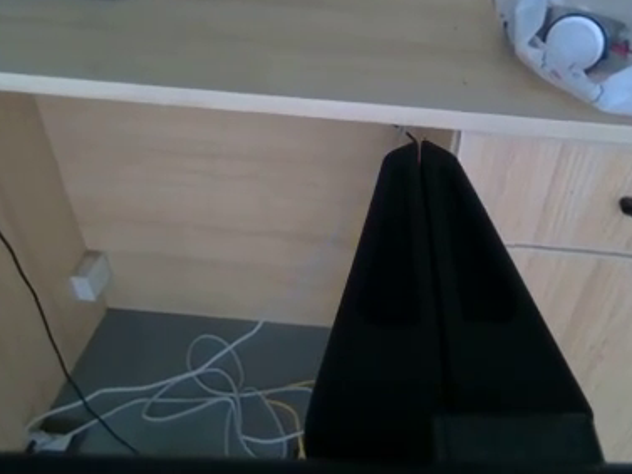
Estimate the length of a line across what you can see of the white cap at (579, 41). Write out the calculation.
Physical span ≈ 5.6 cm
Edges: (547, 41), (606, 41)
Span in pixels = 606 − 547 = 59 px
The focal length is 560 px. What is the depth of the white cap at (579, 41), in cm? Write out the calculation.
Distance = focal length × physical span / span in pixels = 560 × 5.6 / 59 = 53.2 cm
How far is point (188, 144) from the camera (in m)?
1.094
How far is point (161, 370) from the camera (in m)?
1.301
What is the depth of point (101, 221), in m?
1.227
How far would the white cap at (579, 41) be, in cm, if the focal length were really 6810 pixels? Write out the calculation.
Distance = focal length × physical span / span in pixels = 6810 × 5.6 / 59 = 646.4 cm
